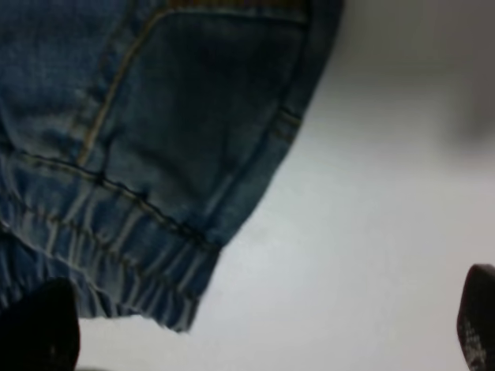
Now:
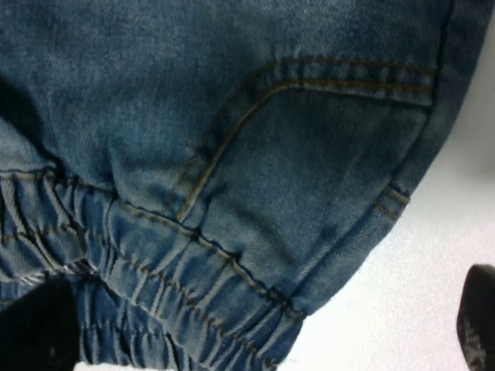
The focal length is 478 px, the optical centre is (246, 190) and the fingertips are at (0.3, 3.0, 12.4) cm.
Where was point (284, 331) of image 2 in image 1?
[200, 264]
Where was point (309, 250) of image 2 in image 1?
[213, 182]
